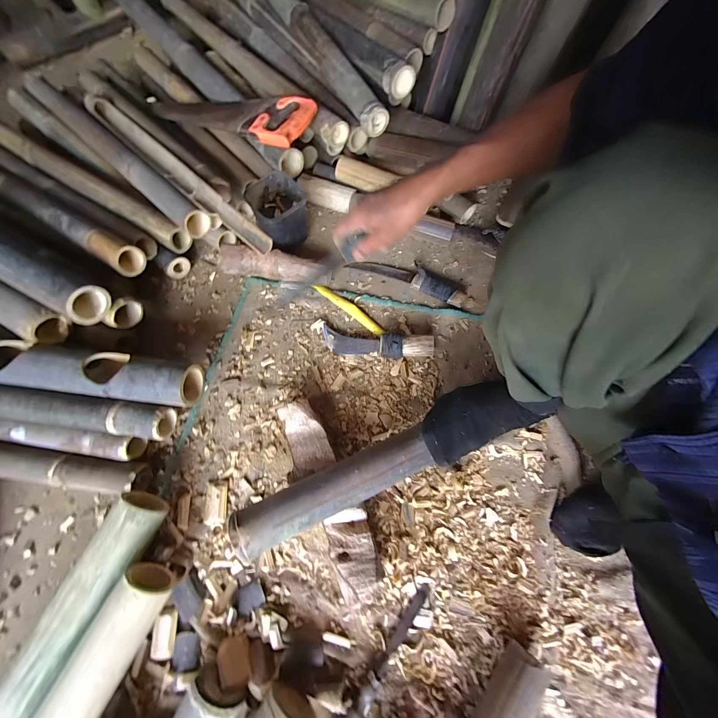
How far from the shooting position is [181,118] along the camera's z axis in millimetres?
725

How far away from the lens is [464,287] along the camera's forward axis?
2.350ft

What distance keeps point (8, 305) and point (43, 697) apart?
59.5 cm

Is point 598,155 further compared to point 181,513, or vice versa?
point 181,513

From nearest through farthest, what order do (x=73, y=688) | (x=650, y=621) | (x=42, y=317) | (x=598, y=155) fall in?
(x=598, y=155), (x=650, y=621), (x=73, y=688), (x=42, y=317)

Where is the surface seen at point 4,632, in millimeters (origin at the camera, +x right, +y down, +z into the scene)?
(-557, 430, 476)

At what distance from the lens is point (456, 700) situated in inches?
17.56

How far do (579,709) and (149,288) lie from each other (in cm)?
108.7

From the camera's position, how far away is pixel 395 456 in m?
0.48

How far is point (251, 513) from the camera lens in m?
0.44

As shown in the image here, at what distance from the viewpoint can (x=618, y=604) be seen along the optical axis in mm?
489

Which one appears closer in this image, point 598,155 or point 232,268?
point 598,155

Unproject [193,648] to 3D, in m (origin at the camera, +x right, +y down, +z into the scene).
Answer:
(-0.254, 0.444, 0.466)

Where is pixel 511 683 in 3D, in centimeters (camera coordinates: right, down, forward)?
(20.4, 43.4, 40.5)

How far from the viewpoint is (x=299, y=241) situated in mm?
744

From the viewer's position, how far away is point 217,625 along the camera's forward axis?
477 mm

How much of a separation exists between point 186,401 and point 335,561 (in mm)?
359

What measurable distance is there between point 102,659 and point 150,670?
10.2 centimetres

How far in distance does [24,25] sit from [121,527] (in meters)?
1.57

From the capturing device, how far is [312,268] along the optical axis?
66.9 cm

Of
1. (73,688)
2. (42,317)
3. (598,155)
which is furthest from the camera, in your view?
(42,317)

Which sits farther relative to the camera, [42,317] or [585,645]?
[42,317]

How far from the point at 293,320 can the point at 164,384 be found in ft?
0.92
